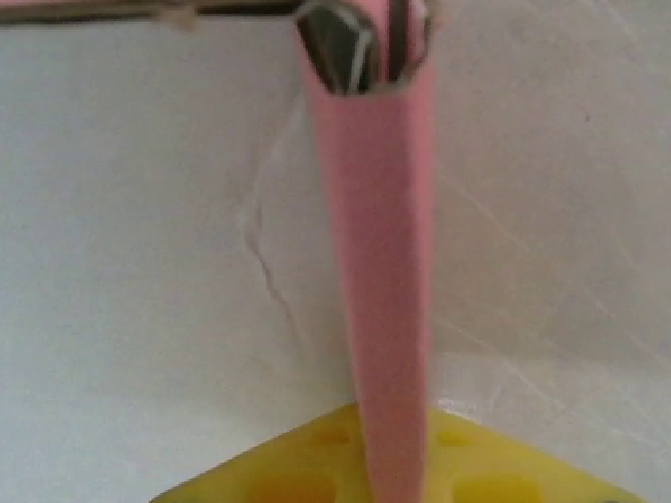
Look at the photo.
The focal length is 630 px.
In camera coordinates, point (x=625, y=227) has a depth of 95 millimetres.
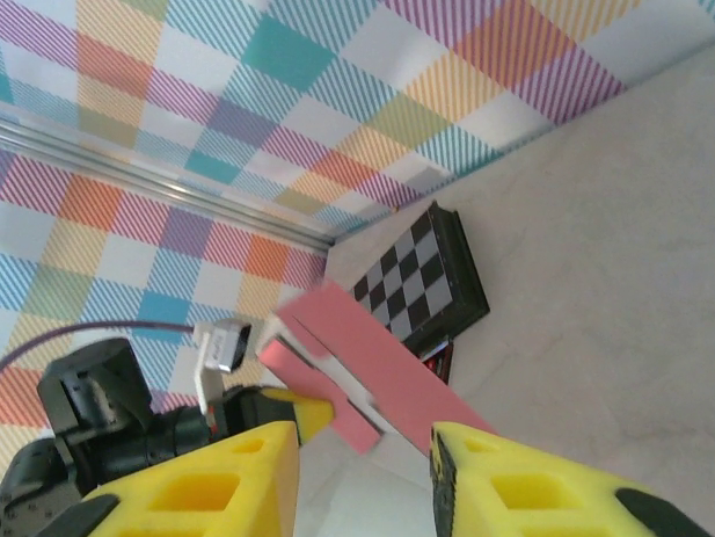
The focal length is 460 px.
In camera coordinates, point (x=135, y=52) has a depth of 560 millimetres.
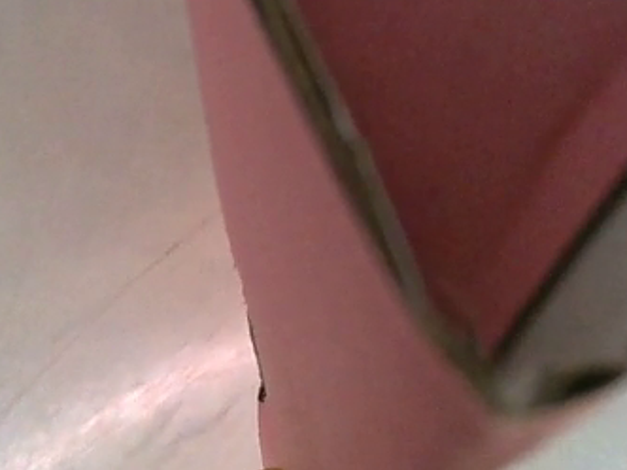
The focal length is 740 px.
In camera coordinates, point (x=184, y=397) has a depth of 213 millimetres.
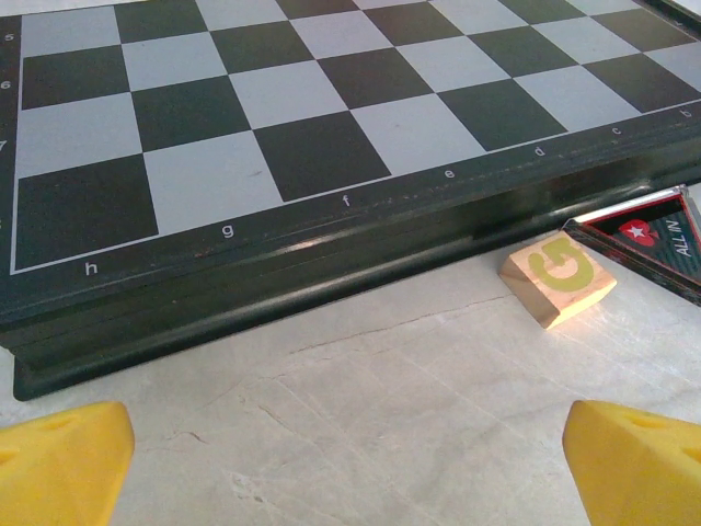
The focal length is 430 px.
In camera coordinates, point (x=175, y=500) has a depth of 125 millimetres.
